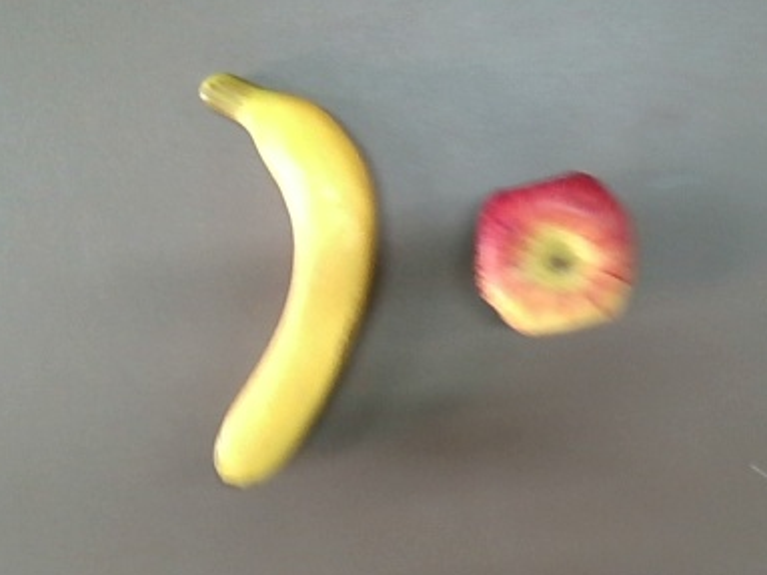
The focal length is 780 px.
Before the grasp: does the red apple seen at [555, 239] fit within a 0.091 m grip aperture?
yes

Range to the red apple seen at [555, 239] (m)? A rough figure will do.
0.31 m

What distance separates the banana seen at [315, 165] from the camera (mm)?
335 mm

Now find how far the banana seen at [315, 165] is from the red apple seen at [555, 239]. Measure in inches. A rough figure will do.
4 in

